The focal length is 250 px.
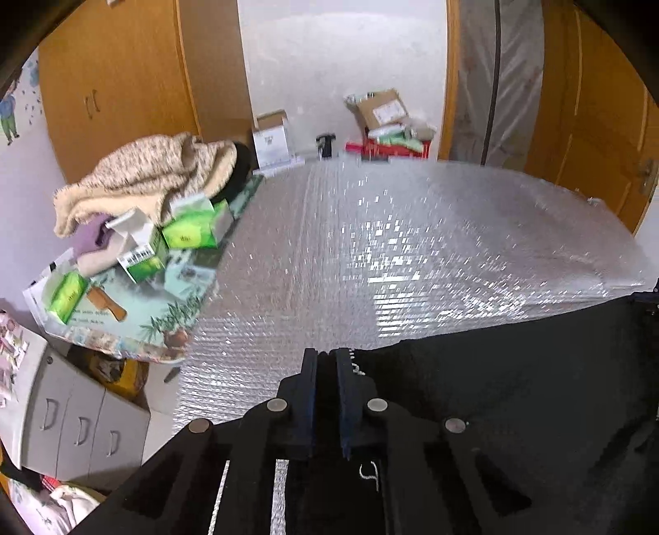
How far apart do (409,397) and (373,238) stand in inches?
6.56

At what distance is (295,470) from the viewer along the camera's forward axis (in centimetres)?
10.3

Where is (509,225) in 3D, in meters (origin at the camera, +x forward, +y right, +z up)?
(0.255, 0.235, 0.080)

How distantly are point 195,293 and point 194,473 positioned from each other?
39.9 centimetres

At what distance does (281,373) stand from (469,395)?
12.1 centimetres

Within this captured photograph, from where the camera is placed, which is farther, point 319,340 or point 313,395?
point 319,340

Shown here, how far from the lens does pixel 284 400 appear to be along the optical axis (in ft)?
0.25

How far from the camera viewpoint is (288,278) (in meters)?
0.22

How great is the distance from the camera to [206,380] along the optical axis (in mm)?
162

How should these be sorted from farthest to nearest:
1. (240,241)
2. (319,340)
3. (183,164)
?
(183,164), (240,241), (319,340)

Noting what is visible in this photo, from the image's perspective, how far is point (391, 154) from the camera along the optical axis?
35.92 inches

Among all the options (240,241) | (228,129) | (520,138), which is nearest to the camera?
(240,241)

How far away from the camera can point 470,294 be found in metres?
0.19

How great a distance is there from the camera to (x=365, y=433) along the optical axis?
0.06 meters

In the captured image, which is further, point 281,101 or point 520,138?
point 520,138

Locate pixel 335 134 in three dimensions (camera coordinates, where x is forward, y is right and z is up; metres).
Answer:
(1.096, 0.039, 0.768)

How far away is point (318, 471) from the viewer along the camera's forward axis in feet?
0.33

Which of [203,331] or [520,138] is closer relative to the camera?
[203,331]

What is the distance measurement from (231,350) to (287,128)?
46.57 inches

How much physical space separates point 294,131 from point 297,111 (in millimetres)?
108

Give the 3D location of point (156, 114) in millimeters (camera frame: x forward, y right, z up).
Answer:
(511, -534, 544)

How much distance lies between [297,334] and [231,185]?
0.50 meters

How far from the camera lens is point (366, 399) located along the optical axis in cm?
7.8
